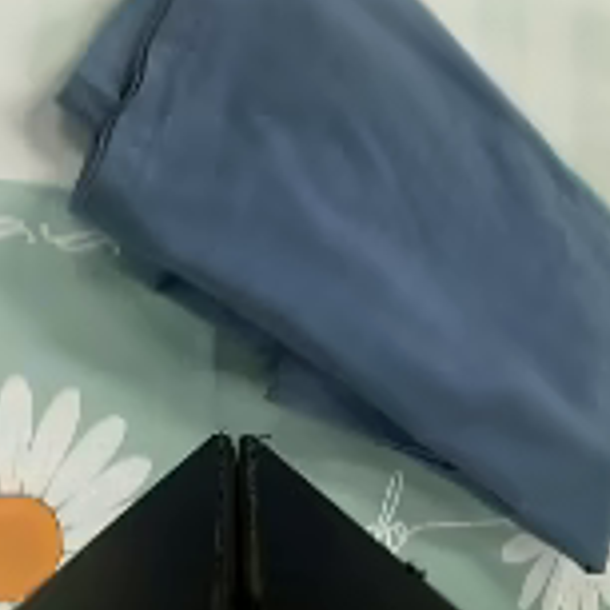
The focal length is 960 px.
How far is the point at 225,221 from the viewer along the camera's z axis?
356 millimetres

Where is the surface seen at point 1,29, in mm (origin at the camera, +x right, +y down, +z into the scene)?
(-109, -99, 340)

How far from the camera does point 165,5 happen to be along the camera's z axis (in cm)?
36.7

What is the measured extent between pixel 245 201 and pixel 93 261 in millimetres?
61

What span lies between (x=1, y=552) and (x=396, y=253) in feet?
0.64

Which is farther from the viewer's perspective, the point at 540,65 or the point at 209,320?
the point at 540,65

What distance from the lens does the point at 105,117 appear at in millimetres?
352

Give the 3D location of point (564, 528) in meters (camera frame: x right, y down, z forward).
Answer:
(0.118, 0.102, 0.443)

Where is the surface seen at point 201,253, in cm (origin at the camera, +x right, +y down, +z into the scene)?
(-3.8, -1.9, 34.9)

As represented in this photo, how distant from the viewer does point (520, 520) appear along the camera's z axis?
0.44 metres

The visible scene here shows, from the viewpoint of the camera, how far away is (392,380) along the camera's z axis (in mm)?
388

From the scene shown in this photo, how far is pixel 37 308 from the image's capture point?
0.34 metres

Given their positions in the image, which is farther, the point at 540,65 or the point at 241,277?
the point at 540,65

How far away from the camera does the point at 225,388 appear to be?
381mm

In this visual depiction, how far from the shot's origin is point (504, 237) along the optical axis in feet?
1.48

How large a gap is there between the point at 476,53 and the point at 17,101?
0.814 feet

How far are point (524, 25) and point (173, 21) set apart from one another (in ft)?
0.76

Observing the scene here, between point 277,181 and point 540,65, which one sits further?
point 540,65

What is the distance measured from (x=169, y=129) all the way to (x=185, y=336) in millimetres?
80

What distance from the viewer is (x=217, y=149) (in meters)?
0.36

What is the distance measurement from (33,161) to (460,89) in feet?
0.69
